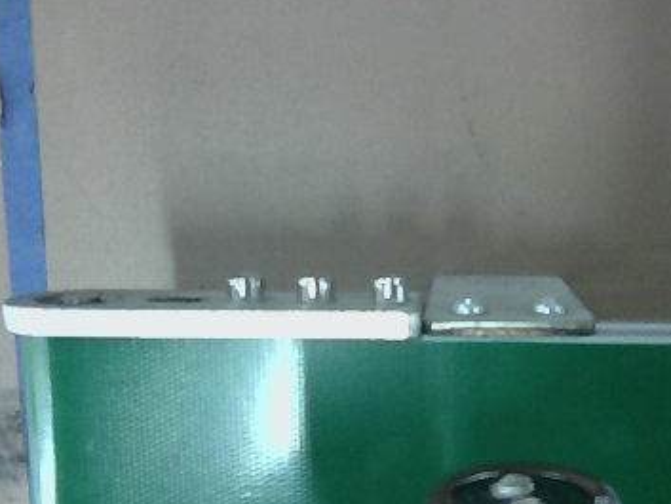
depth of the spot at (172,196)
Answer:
0.244 meters
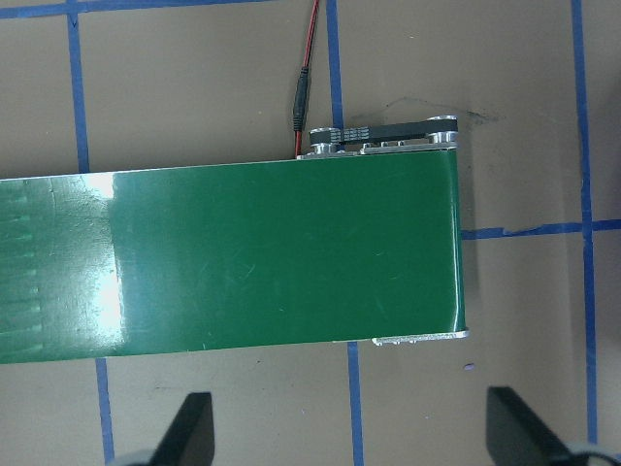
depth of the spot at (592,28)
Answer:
0.432 meters
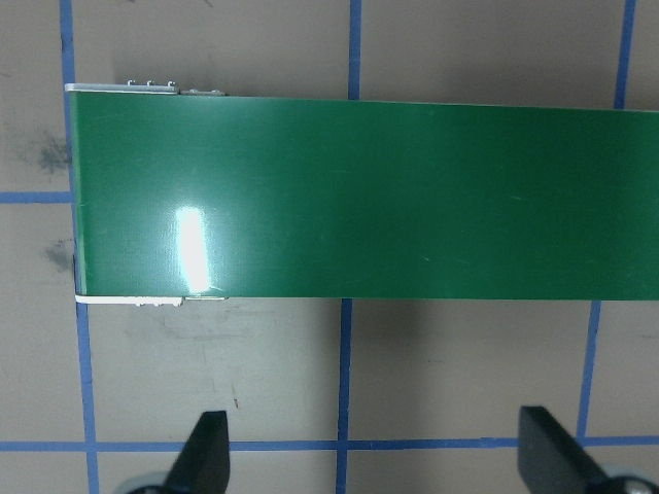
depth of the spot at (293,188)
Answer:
0.363 meters
